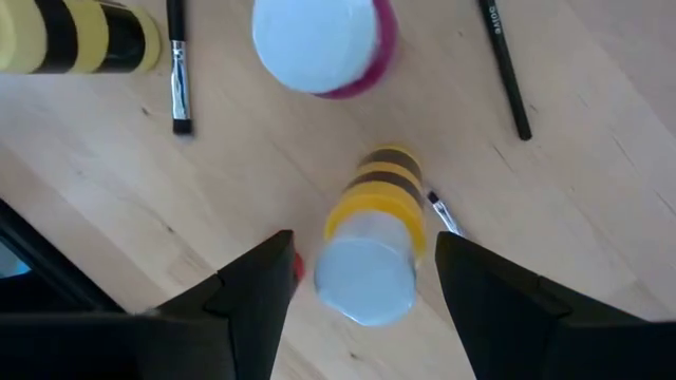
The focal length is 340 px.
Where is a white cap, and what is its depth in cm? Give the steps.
Location: (315, 35)
Opposite edges: (256, 46), (376, 46)
Size in the image = 376 - 256 = 120 px
Actual size ≈ 2.6 cm
Depth = focal length · actual size / size in the image = 340 · 2.6 / 120 = 7.4 cm
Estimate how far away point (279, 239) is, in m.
0.097
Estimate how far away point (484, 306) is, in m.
0.078
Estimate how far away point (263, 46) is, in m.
0.074
